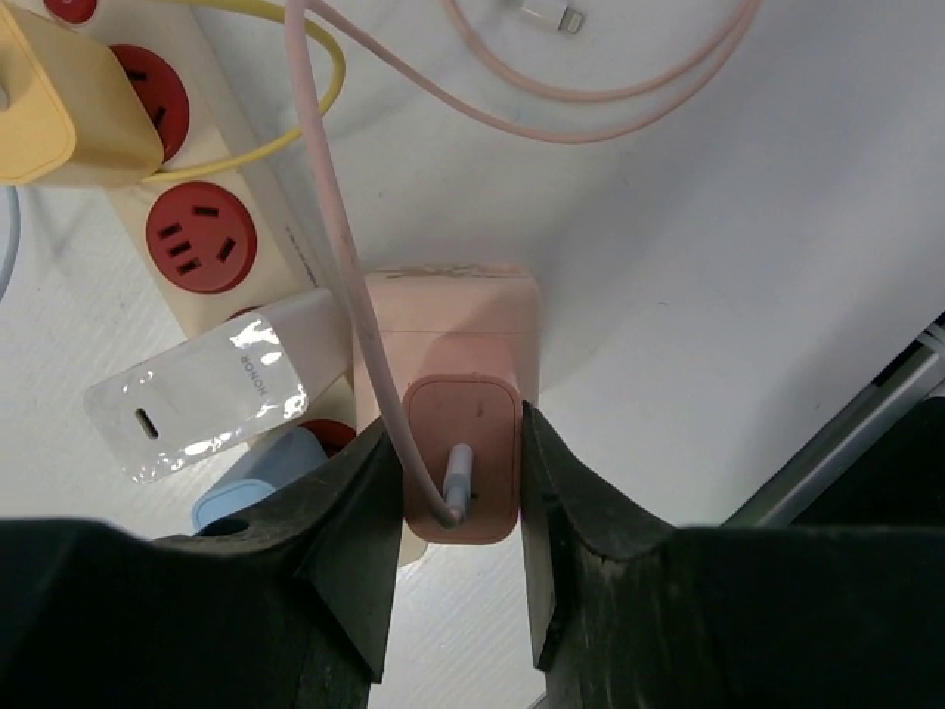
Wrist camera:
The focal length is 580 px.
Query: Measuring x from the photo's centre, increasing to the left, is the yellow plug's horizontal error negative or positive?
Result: positive
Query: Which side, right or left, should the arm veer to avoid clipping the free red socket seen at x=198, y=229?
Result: right
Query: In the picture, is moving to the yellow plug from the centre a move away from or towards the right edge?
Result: away from
